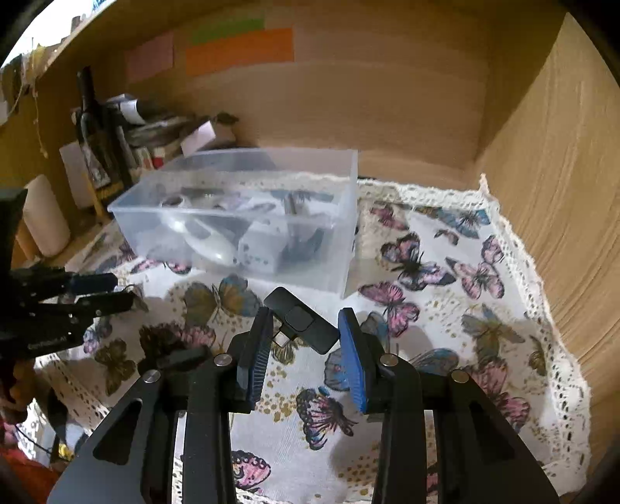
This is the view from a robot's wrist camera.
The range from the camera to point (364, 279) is 21 centimeters.
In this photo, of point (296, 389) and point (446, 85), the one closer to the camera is point (296, 389).
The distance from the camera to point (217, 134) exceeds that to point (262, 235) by 16 centimeters.
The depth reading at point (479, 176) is 29 centimeters.
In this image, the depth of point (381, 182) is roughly 33 centimeters.
